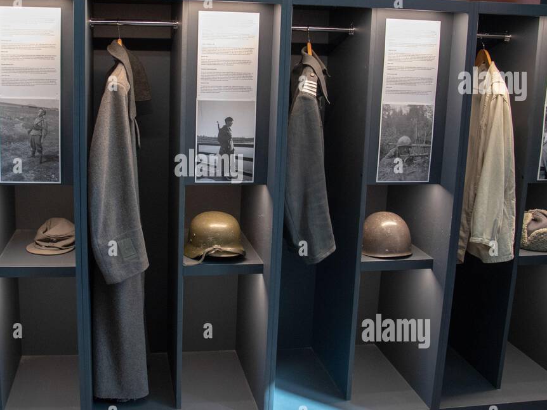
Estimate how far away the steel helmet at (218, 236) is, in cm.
312.1
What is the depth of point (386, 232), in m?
3.209
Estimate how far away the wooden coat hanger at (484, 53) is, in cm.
318.2
